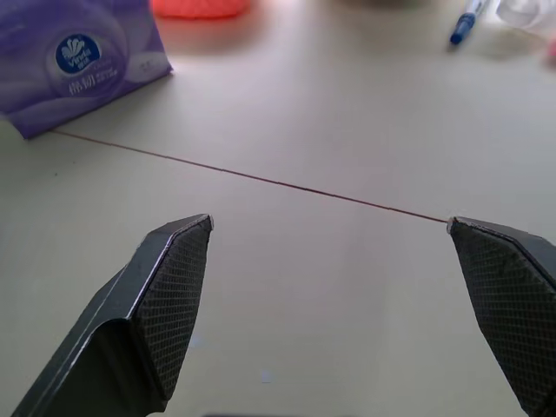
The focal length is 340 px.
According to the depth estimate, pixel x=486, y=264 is 3.2 inches from the camera.
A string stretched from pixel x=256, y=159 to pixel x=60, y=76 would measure 5.9 inches.
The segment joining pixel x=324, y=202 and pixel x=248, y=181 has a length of 2.0 inches.
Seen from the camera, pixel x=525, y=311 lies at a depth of 2.6 inches.
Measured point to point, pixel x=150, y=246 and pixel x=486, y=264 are 3.1 inches apart.
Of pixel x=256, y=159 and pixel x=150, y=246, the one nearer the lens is pixel x=150, y=246.
